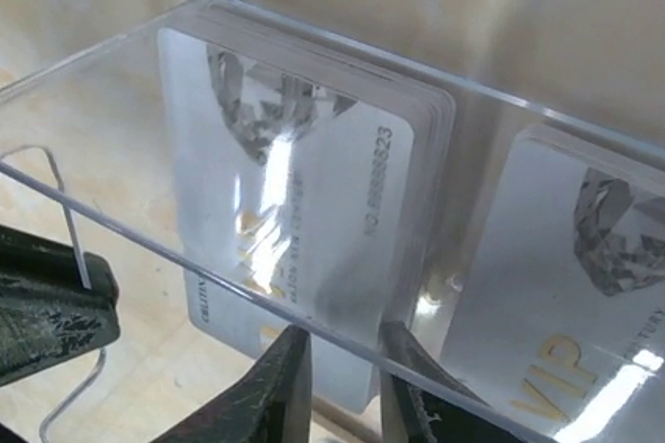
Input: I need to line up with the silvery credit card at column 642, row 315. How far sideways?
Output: 0.054 metres to the right
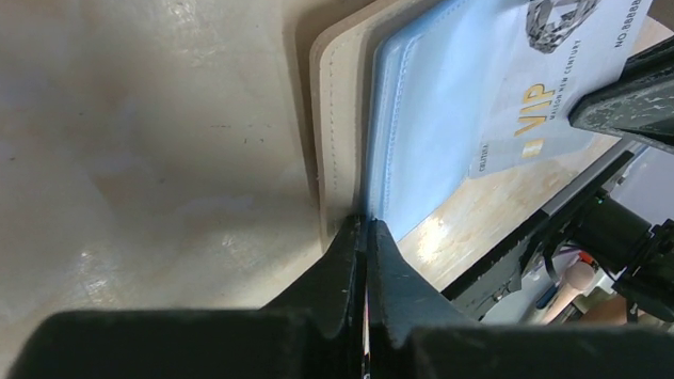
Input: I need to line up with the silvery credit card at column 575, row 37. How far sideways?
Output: 0.066 metres to the right
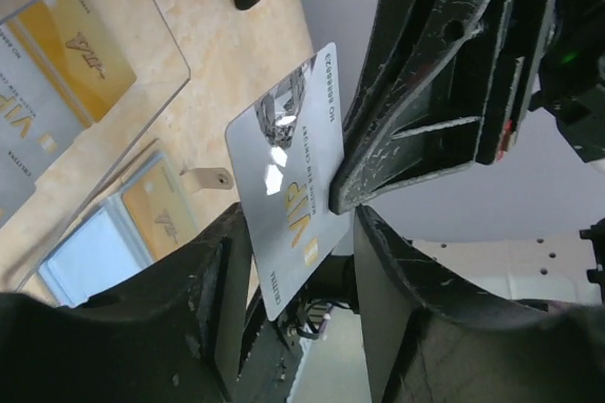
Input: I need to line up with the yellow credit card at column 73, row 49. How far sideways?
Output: 0.143 metres to the left
